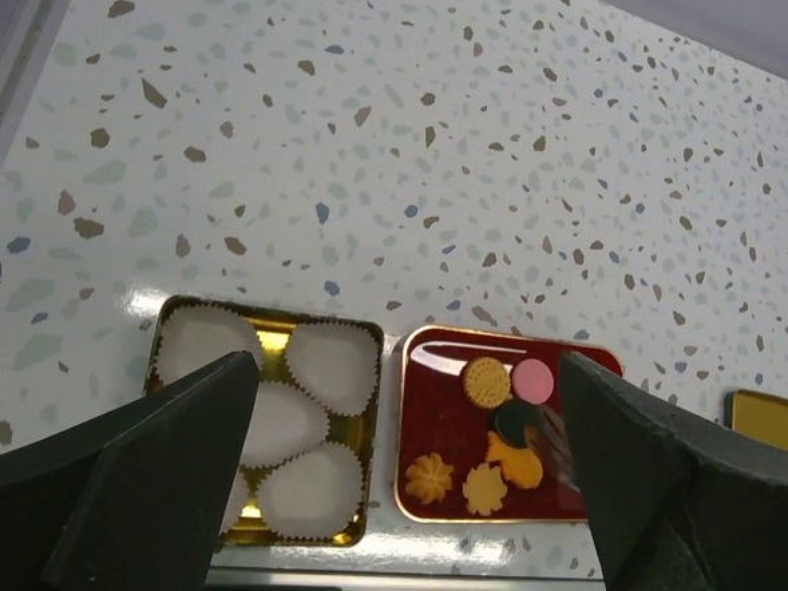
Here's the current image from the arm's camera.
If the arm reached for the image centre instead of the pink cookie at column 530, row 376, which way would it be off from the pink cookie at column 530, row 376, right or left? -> Left.
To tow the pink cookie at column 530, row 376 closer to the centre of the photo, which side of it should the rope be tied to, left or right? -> Left.
